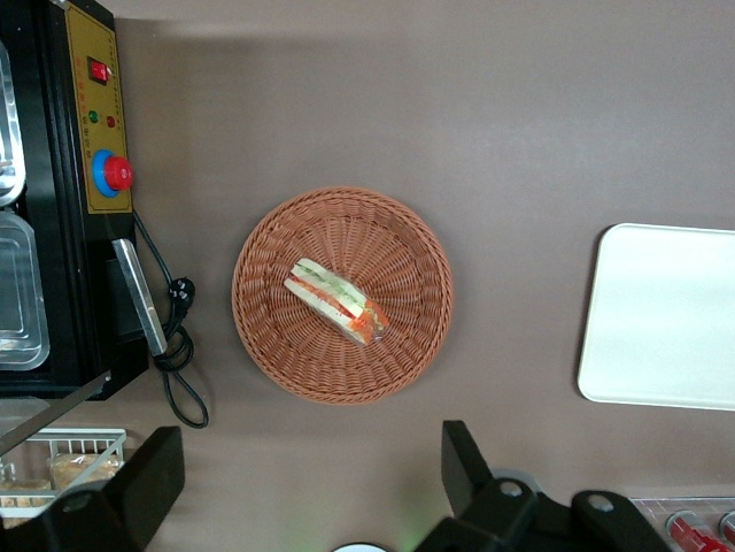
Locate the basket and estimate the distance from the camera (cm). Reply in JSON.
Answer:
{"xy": [257, 334], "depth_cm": 61.0}

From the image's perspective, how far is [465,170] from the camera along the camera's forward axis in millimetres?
610

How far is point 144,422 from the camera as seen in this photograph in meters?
0.682

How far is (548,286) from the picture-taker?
25.08 inches

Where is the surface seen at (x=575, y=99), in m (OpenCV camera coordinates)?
(0.275, -0.244, 0.592)

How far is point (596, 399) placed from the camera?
0.663 m

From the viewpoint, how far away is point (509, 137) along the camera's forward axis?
0.602 metres

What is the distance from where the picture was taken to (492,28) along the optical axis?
57.8 cm

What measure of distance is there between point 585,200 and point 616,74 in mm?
167

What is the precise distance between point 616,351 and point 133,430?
0.738m

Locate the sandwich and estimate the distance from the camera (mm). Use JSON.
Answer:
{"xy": [335, 300], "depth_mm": 538}

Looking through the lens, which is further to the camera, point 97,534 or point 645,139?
point 645,139

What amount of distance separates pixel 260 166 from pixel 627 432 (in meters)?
0.671

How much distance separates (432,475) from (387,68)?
1.959ft

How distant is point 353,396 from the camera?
0.611 m

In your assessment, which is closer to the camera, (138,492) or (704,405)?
(138,492)

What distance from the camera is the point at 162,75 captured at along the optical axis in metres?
0.593

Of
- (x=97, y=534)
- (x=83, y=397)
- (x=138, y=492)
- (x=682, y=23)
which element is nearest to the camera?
(x=97, y=534)

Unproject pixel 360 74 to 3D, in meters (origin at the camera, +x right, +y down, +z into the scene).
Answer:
(-0.014, -0.276, 0.590)
